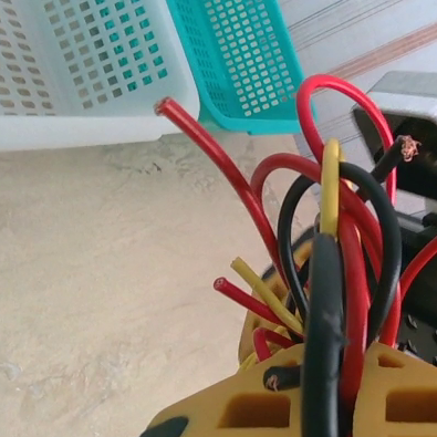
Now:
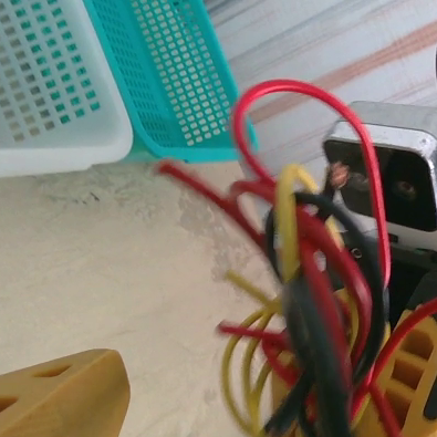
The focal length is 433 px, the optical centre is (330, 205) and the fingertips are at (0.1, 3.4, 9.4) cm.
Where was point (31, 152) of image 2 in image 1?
[99, 120]
